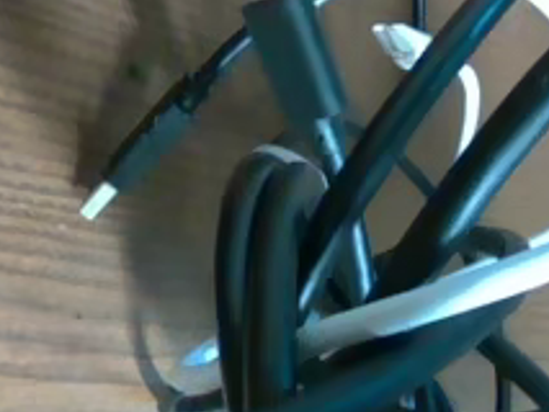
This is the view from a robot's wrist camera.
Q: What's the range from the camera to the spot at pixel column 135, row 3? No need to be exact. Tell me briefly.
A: The distance between the lens and the spot at pixel column 135, row 3 is 211 millimetres.
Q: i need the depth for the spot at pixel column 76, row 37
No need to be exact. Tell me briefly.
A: From the lens, the spot at pixel column 76, row 37 is about 201 millimetres away.
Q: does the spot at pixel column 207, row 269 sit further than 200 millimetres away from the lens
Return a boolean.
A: True
